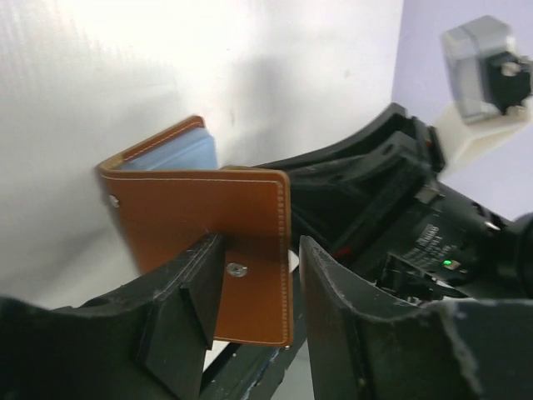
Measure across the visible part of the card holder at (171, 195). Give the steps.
Real size ≈ 13.0 cm
Edges: (169, 129), (272, 345)
Size in the image = √((272 − 169)² + (345 − 129)²) = 239 px
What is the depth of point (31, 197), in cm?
12.6
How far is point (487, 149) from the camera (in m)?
0.154
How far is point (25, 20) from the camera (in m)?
0.113
